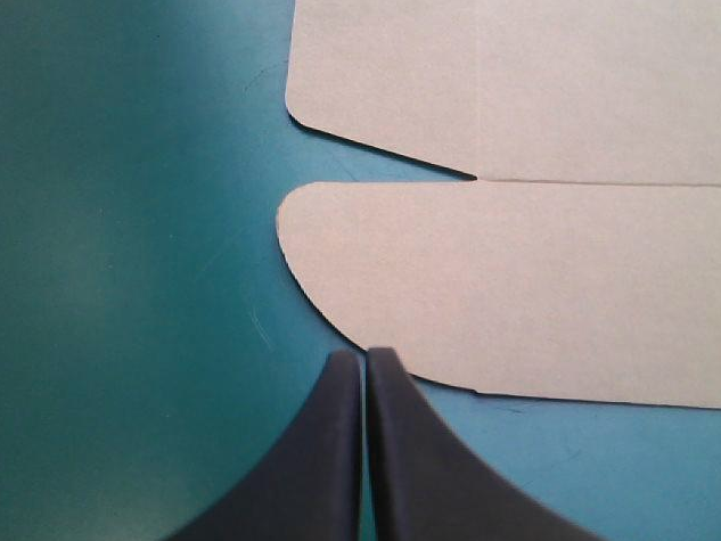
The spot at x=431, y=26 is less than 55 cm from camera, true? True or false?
True.
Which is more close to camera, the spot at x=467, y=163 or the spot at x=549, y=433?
The spot at x=549, y=433.
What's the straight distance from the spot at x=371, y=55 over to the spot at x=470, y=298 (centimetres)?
14.7 cm.
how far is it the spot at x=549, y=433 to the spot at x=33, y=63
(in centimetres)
32.8 cm.
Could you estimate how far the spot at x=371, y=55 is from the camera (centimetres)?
30.3 cm.
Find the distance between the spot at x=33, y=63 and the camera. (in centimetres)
31.5 cm.
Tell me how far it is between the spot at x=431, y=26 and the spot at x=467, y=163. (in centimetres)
9.1 cm.
